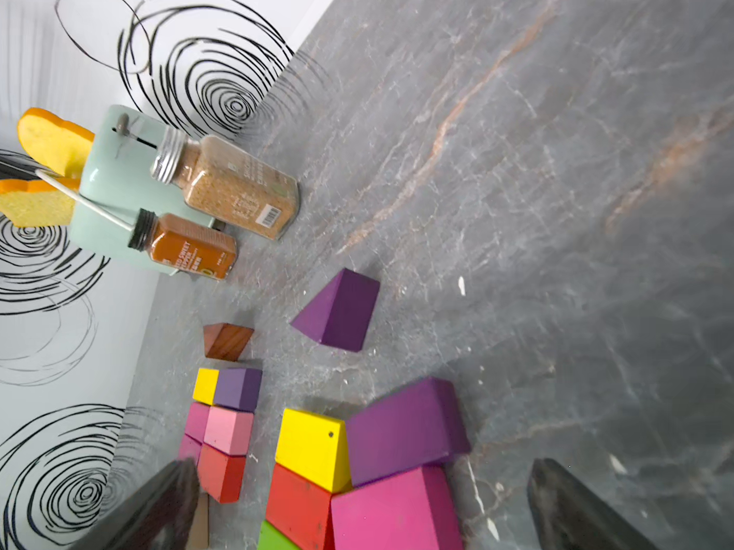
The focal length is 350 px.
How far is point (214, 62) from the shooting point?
535mm

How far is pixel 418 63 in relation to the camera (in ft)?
0.797

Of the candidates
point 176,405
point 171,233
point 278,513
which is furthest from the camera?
point 176,405

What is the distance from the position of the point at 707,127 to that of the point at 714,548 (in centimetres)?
11.2

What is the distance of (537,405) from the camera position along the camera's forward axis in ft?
0.413

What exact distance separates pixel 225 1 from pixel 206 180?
33.5 cm

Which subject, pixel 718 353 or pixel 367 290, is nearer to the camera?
pixel 718 353

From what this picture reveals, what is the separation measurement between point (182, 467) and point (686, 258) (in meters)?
0.154

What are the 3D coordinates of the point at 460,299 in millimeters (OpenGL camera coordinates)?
(43, -11, -163)

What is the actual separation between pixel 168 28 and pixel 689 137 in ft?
2.021

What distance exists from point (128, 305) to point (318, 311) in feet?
2.567

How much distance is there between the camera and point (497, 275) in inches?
5.99

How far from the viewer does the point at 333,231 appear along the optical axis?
26.7cm

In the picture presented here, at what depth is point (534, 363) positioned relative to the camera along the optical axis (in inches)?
5.14

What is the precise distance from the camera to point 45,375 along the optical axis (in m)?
0.663

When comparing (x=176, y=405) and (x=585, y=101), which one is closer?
(x=585, y=101)

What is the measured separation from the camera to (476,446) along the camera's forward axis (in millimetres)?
139

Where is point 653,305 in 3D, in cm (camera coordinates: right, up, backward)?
(8.9, -0.9, -10.9)

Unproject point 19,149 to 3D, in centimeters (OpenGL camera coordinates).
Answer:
(-69.3, 23.3, -68.7)

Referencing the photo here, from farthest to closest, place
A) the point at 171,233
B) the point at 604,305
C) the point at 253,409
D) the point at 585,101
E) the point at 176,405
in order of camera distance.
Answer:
the point at 176,405 > the point at 171,233 > the point at 253,409 > the point at 585,101 > the point at 604,305

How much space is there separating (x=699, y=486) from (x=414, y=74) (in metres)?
0.242

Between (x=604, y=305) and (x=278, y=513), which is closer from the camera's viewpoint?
(x=604, y=305)

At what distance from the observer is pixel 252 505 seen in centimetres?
24.7
